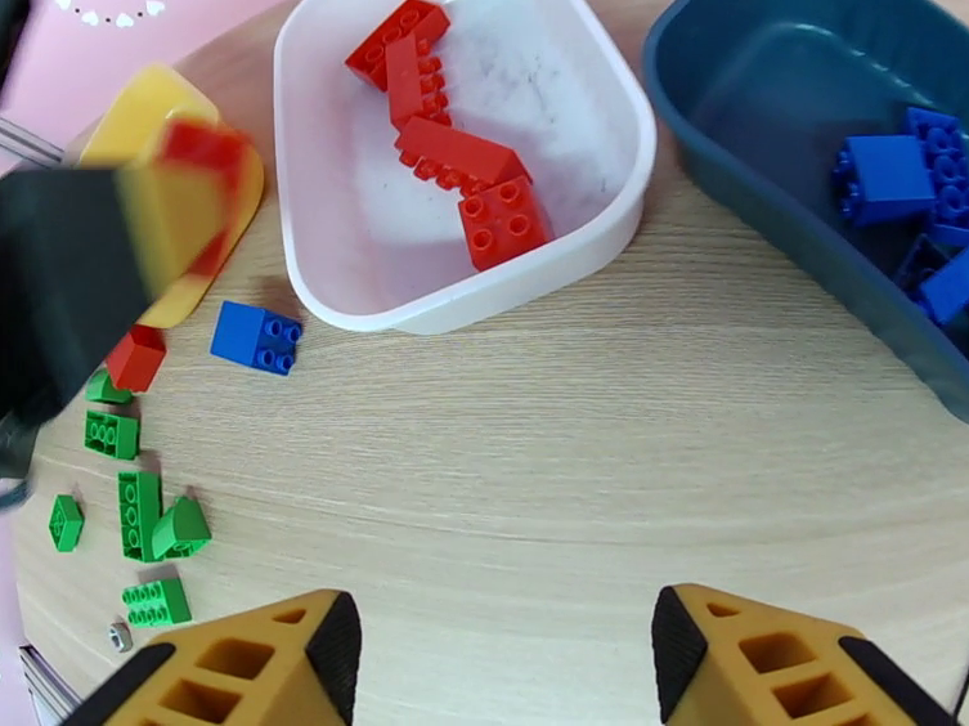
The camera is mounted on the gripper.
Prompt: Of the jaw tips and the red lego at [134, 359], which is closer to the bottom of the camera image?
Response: The jaw tips.

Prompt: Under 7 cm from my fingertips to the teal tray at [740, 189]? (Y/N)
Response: N.

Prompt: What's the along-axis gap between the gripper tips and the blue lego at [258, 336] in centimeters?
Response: 18.0 cm.

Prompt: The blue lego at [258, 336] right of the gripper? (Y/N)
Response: N.

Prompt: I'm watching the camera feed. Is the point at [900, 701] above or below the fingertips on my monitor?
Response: Below.

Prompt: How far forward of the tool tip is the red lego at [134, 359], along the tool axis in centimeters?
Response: 21.8 cm.

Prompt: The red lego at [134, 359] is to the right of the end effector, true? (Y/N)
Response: N.

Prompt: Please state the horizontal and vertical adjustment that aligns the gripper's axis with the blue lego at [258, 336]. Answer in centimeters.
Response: Left by 12.8 cm, down by 3.0 cm.

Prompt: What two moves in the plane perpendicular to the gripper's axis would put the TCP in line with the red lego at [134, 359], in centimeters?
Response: Left by 25.7 cm, down by 6.6 cm.

